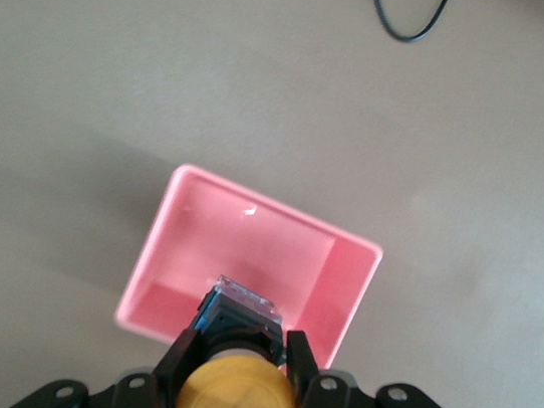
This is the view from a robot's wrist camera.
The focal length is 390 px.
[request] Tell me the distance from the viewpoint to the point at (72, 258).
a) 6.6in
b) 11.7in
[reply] b) 11.7in
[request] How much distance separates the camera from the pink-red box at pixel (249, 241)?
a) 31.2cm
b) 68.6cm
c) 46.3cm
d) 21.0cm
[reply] a) 31.2cm
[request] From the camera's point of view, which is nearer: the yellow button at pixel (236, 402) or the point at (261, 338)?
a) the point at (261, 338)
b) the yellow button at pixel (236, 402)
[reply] b) the yellow button at pixel (236, 402)
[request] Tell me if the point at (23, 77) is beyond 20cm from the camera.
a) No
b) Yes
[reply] b) Yes
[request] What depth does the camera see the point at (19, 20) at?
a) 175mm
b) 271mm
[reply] b) 271mm
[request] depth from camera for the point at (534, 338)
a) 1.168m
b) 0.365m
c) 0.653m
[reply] b) 0.365m
